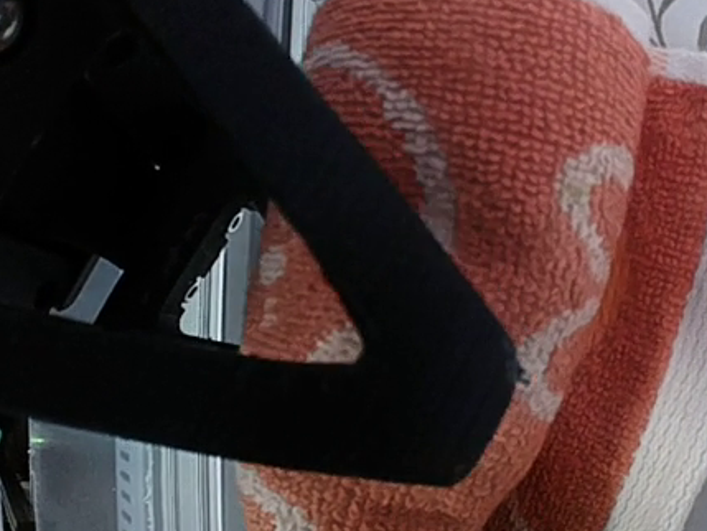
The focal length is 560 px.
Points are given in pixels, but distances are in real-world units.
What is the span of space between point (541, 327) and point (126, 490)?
264mm

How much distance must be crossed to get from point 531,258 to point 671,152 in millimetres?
35

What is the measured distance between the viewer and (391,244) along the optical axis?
4.8cm

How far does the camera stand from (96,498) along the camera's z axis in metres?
0.311

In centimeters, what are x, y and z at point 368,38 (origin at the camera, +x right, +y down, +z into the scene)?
(0.2, -2.9, 6.9)

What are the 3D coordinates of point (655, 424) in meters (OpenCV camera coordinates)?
(0.046, 0.024, 0.075)

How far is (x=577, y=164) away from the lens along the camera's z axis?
0.208 ft

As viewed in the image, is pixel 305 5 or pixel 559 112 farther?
pixel 305 5

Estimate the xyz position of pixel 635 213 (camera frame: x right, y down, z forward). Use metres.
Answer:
(0.044, -0.008, 0.079)

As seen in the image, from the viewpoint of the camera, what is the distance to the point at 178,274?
4.75 inches

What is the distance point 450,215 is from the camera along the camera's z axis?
0.065 metres

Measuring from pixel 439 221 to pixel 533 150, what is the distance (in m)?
0.014

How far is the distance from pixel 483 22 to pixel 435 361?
0.041 m

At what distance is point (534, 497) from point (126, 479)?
0.243 meters

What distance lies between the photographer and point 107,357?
4.5 centimetres

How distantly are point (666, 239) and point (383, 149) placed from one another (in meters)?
0.046

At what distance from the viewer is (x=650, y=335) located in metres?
0.077

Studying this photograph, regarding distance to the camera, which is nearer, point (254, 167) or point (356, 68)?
point (254, 167)

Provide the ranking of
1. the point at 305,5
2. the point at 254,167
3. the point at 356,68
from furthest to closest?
the point at 305,5 > the point at 356,68 > the point at 254,167

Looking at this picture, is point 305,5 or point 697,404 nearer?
point 697,404

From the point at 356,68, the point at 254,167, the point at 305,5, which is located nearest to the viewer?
the point at 254,167

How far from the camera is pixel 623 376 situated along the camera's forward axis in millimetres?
79

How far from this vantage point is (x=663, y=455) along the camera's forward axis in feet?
0.241
